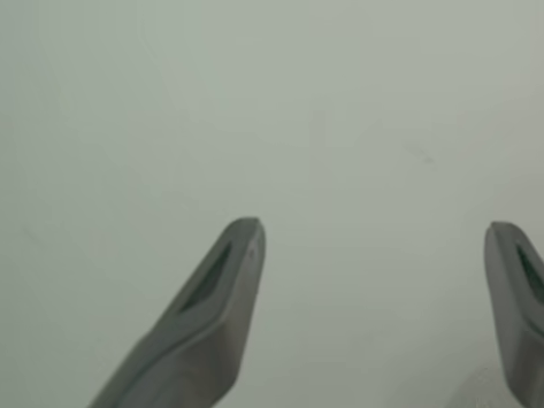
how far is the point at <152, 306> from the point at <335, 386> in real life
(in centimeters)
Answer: 24.0 cm
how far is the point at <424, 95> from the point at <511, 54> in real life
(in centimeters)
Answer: 9.7 cm
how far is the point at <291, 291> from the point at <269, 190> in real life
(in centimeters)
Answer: 12.5 cm
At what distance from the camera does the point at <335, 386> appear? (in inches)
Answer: 27.6 in
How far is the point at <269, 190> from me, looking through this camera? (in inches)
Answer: 24.4 in
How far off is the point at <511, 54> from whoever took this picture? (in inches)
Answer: 21.1 in
